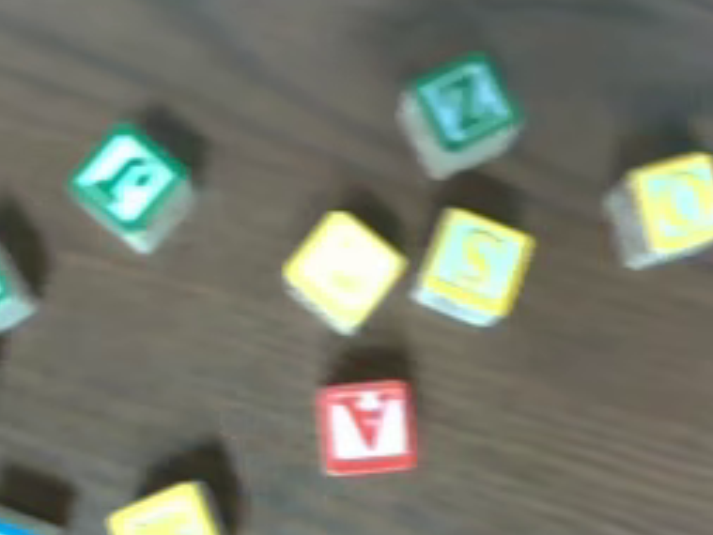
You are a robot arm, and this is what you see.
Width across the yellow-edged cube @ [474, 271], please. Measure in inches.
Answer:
about 1.3 inches
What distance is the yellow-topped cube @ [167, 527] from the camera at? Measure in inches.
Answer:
about 11.9 inches
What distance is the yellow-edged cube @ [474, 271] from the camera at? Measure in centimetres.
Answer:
about 31.2 centimetres
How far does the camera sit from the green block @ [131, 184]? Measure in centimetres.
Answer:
about 31.3 centimetres
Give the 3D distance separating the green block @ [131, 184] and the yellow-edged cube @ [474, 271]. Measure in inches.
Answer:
about 4.8 inches
